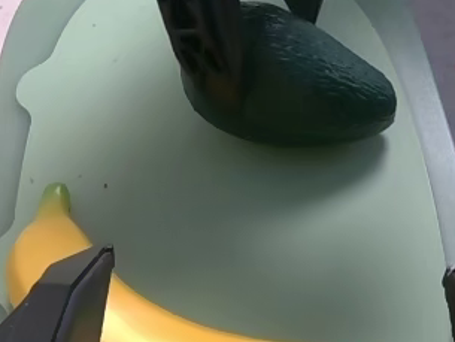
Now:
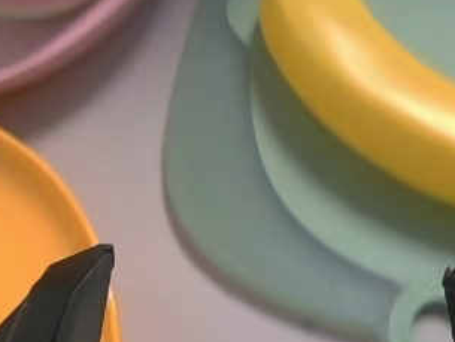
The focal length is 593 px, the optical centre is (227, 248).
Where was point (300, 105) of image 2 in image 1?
out of view
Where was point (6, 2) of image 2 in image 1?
out of view
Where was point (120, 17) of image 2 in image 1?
out of view
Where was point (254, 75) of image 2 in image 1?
hidden
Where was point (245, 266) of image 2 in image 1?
out of view
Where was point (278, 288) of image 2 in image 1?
out of view
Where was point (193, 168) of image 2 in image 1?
out of view
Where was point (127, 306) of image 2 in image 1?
out of view
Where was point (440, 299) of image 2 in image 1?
out of view
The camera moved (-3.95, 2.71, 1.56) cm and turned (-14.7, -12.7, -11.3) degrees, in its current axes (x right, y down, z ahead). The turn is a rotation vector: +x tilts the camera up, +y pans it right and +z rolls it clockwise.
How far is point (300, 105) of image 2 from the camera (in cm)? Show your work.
Same point in image 1: out of view, so can't triangulate
Estimated depth ~ 21.8 cm
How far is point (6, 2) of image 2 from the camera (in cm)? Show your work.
Same point in image 1: out of view, so can't triangulate
Estimated depth ~ 21.8 cm
